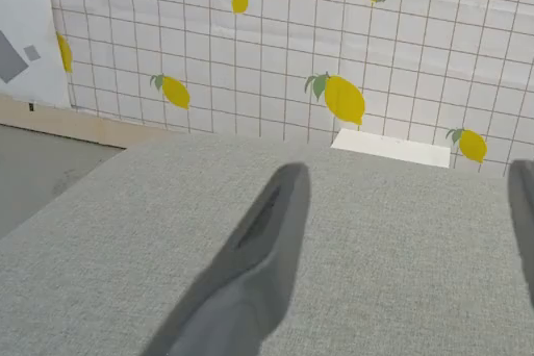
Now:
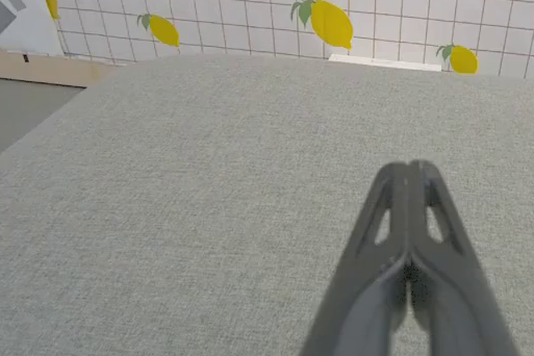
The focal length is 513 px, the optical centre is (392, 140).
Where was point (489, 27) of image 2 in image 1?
[501, 115]
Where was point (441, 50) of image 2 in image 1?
[452, 133]
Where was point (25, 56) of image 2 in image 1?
[31, 105]
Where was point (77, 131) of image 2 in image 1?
[94, 217]
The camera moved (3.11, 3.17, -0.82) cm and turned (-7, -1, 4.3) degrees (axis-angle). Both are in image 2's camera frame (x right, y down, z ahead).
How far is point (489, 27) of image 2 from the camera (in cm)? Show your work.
Match in image 1: (501, 115)
Lens distortion: small
With the camera's turn undone = (501, 115) rotated by (7, 1, -4.3) degrees = (507, 43)
Disparity in x = 507 − 489 = 18 px
Pixels from centre = 507 − 392 = 115 px
Depth = (focal length × move right − pixels from centre × move ahead) ÷ disparity = (513 × 3.11 − 115 × (-0.82)) ÷ 18 = (1595.43 − (-94.3)) ÷ 18 = 1689.73 ÷ 18 = 93.9 cm
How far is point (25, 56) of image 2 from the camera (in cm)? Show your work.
Match in image 1: (31, 105)
Lens distortion: too large to triangulate
Estimated depth ≈ 109.8 cm
